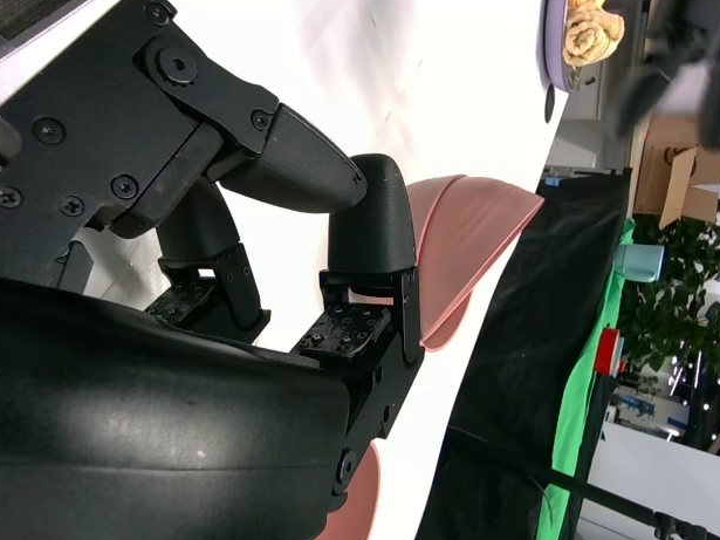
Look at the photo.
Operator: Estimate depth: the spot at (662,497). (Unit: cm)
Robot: Close to 179.3 centimeters.
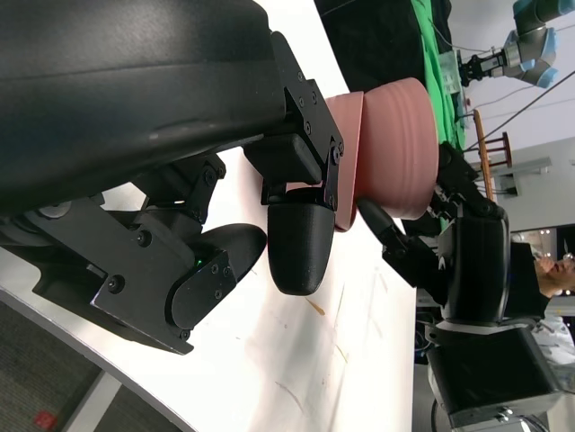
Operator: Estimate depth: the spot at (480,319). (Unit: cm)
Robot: Close to 23.3 centimeters.
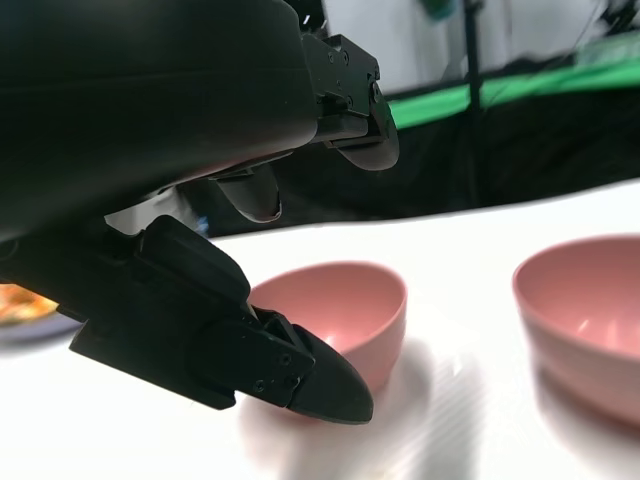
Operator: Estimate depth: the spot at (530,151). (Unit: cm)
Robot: Close to 78.2 centimeters.
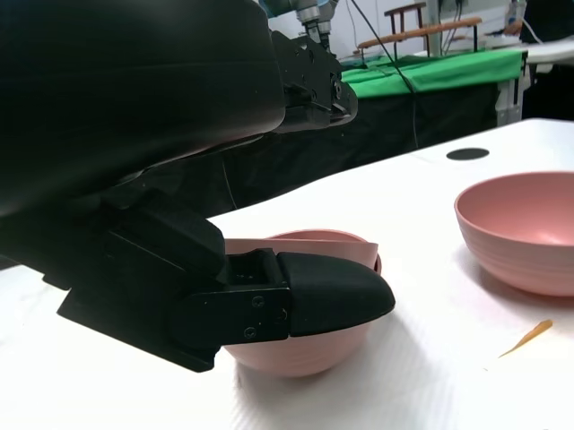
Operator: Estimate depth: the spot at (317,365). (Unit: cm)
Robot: Close to 19.3 centimeters.
